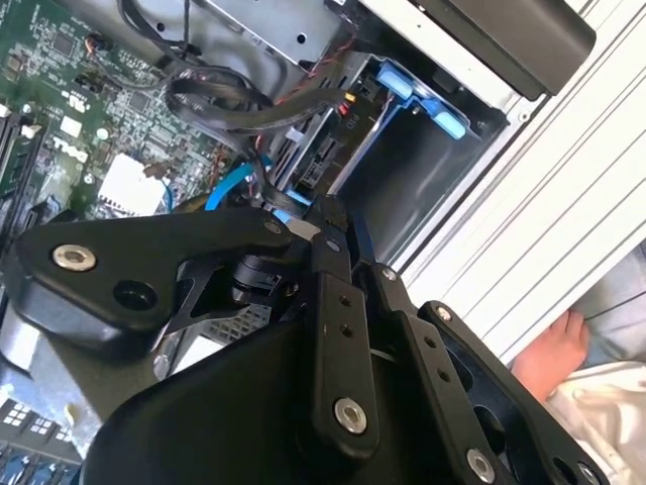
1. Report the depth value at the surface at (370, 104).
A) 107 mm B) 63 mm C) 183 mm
C
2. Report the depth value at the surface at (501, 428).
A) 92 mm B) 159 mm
A
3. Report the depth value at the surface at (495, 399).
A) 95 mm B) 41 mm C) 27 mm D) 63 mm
A
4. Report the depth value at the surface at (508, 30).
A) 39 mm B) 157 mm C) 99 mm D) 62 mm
B
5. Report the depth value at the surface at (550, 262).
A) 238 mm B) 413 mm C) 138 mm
B
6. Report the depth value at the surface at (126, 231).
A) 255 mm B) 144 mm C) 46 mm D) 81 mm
D
